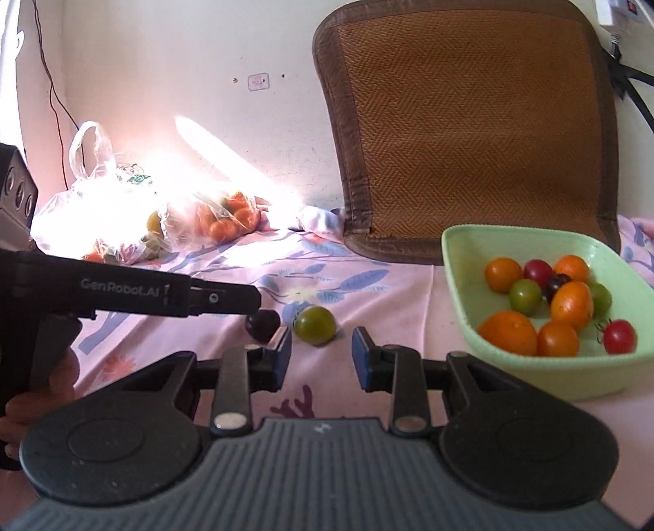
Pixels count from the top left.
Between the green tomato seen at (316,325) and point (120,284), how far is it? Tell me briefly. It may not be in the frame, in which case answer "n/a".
The distance separating point (120,284) and the green tomato seen at (316,325) is roughly 129 mm.

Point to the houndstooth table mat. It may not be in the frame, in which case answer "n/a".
n/a

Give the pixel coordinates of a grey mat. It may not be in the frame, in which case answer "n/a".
n/a

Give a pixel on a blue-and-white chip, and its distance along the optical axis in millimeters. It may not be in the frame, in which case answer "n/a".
n/a

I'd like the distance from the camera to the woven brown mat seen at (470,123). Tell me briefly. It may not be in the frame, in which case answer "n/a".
Along the camera's viewing axis, the woven brown mat seen at (470,123) is 298 mm out.

